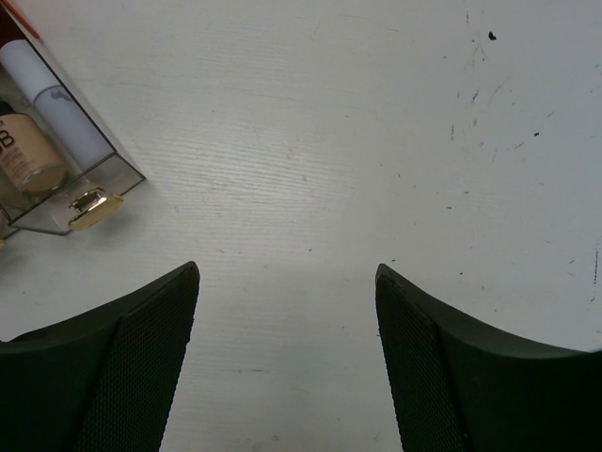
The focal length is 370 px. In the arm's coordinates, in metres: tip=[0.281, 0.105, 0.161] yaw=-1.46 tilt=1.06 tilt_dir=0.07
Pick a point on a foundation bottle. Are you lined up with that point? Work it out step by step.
Foundation bottle: pixel (32, 164)
Spot straight below the gripper: (280, 284)
Offset right in the image ≈ -0.178 m
Offset up in the image ≈ 0.080 m
Image right, in the arm's axes = (cos(yaw), sin(yaw)) = (cos(-1.46), sin(-1.46)) = (0.111, -0.994)
Image up, in the arm's axes = (-sin(yaw), cos(yaw)) = (0.994, 0.111)
Move = offset right × image right + offset up × image up = -0.178 × (0.111, -0.994) + 0.080 × (0.994, 0.111) = (0.060, 0.186) m
Goal = tip + move = (0.281, 0.105) + (0.060, 0.186) = (0.341, 0.291) m
Length of the move = √(0.060² + 0.186²) = 0.195 m
Lined up (within 0.02 m)? 0.195 ≥ 0.02, so no
